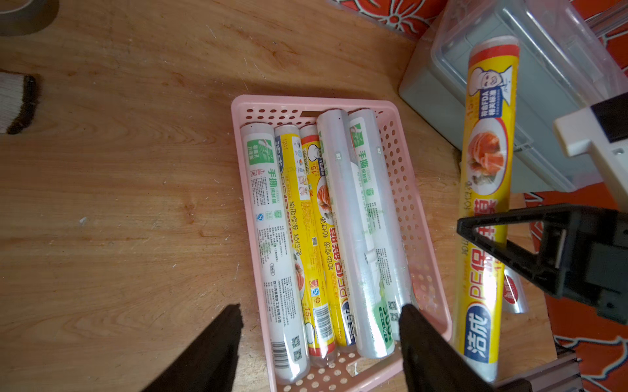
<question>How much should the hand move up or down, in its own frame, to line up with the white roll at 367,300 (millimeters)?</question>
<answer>151 down</answer>
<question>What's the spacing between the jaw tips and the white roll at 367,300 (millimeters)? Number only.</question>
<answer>206</answer>
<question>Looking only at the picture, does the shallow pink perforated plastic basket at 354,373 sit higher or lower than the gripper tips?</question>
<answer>lower</answer>
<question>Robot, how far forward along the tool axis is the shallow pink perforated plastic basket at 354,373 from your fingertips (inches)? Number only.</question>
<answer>3.2</answer>
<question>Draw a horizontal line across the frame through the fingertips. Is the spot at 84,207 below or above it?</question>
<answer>above</answer>
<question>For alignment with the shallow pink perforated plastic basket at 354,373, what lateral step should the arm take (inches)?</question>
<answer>1.8 right</answer>
